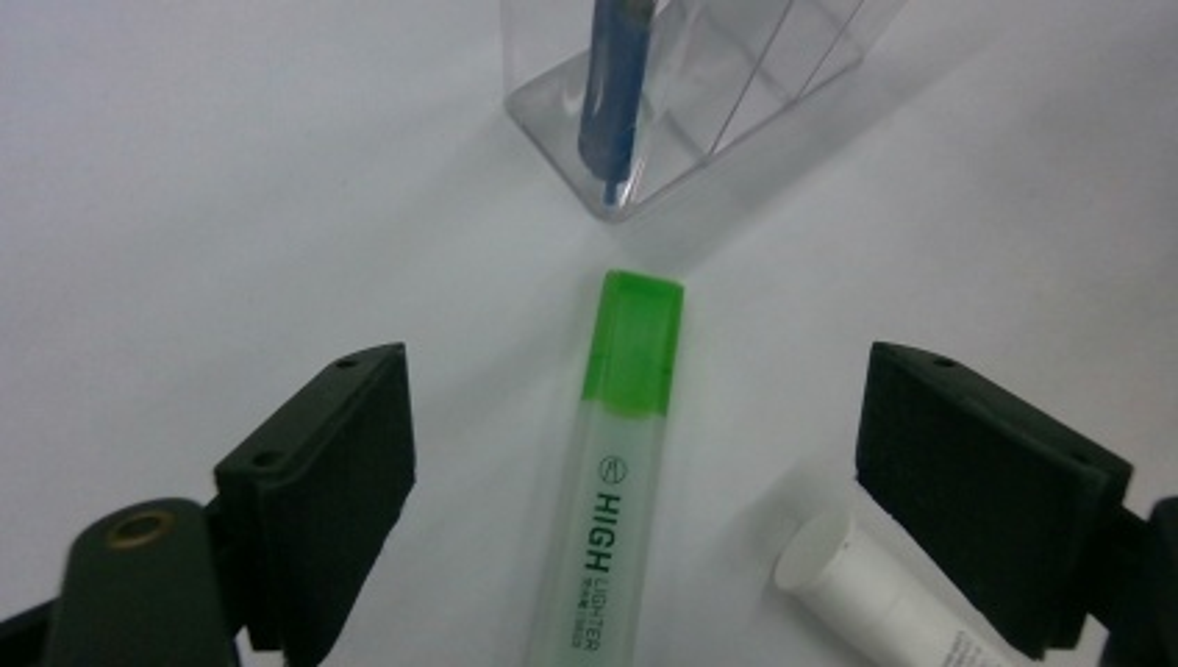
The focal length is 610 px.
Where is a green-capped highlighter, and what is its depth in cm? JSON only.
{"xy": [587, 618], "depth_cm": 14.2}
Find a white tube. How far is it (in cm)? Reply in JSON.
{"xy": [840, 573], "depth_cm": 14.3}
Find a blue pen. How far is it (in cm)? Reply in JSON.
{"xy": [612, 62], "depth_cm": 13.8}
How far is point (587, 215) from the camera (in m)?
0.192
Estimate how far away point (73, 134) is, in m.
0.182
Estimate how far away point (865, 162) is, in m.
0.209
